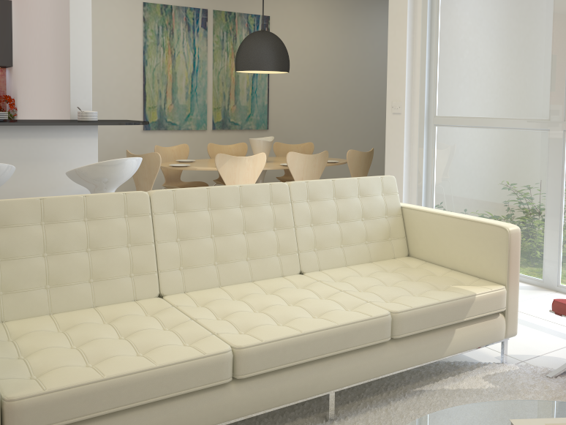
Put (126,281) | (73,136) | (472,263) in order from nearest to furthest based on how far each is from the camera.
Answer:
(126,281) → (472,263) → (73,136)

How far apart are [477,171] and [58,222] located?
11.7ft

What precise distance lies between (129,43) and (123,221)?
16.4ft

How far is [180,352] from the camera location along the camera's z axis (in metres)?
2.42

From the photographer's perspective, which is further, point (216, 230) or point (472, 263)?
point (472, 263)

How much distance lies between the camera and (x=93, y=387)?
2189 millimetres

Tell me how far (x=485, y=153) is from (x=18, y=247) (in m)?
3.75

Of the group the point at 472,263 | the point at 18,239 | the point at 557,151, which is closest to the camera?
the point at 18,239

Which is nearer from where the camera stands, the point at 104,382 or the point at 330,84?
the point at 104,382

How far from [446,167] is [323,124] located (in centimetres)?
372

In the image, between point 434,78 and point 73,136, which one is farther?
point 434,78

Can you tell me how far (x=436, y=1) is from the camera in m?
5.51

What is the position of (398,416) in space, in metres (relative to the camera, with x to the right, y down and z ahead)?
(0.50, 0.88, 2.87)

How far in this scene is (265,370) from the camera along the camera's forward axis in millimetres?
2547

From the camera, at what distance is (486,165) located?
5.23 meters

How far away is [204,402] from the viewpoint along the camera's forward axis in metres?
2.44

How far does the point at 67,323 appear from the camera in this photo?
2.73 metres

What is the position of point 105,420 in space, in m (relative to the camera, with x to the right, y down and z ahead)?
(-0.58, 0.68, 2.25)

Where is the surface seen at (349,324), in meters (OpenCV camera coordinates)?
(0.28, 0.46, 2.75)

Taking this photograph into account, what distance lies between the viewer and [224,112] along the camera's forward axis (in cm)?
823

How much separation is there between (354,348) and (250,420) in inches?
21.1

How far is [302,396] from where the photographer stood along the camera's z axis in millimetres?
2681

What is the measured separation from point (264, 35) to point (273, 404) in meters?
4.88
